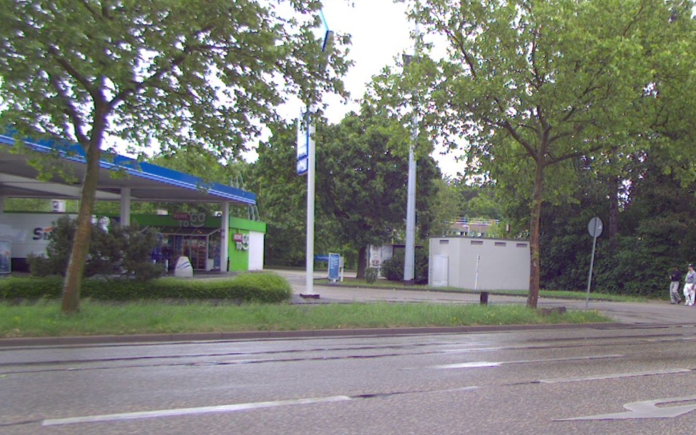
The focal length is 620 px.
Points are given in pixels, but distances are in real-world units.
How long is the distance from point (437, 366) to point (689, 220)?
23686mm

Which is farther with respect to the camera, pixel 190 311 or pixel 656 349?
pixel 190 311

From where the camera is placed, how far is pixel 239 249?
145ft

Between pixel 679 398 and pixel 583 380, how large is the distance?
1.45 meters

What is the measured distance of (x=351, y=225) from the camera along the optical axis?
35.6 meters

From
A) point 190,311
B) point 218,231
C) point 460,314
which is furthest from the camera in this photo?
point 218,231

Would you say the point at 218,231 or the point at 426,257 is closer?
the point at 426,257

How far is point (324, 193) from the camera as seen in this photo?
34.0 metres

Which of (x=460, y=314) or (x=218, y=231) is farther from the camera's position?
(x=218, y=231)

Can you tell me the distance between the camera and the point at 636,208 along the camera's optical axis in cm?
3455

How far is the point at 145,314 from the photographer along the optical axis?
14511 mm

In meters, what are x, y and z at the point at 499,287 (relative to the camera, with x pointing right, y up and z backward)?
(7.15, -3.14, -28.38)

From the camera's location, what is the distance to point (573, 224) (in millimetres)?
34692

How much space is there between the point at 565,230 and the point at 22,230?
1084 inches

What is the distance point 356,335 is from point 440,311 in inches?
125

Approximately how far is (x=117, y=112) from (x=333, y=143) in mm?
16016

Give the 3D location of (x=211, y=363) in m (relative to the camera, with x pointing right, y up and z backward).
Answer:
(-2.05, -2.14, -9.58)

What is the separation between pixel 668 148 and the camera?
16.6 m

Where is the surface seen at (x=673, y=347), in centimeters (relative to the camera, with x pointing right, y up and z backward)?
(664, -253, -1177)

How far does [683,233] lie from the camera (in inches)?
1157

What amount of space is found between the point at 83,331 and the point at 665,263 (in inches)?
1076

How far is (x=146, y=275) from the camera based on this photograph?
1892 cm

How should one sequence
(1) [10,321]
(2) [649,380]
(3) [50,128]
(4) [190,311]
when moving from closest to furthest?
1. (2) [649,380]
2. (1) [10,321]
3. (4) [190,311]
4. (3) [50,128]
